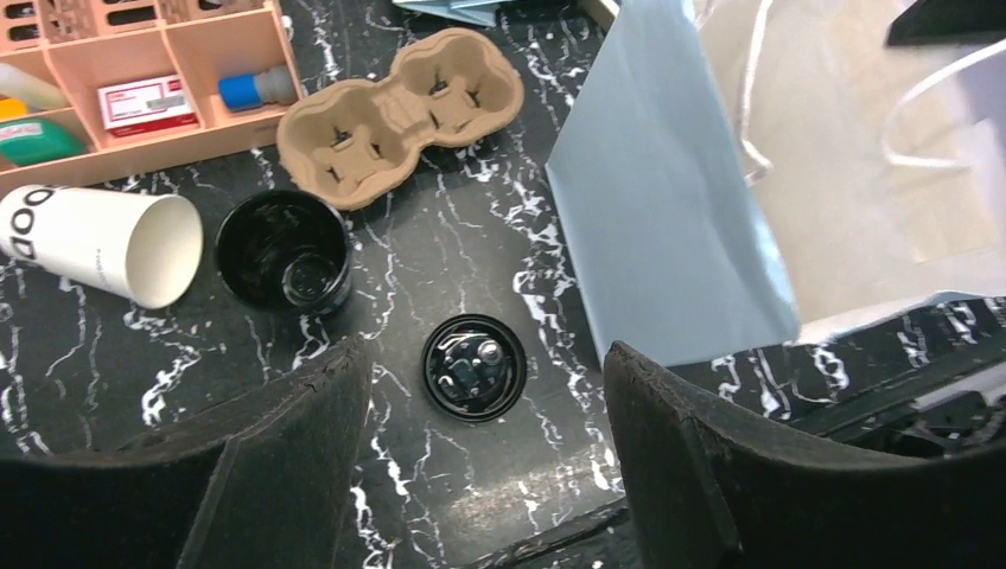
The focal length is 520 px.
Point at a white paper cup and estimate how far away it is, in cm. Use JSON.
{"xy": [113, 240], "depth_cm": 35.1}
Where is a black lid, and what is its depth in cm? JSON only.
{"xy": [472, 352], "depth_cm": 44.5}
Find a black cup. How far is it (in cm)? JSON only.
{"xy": [281, 251], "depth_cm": 41.1}
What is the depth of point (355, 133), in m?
0.47
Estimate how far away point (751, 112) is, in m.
0.31
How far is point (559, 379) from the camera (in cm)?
45.4
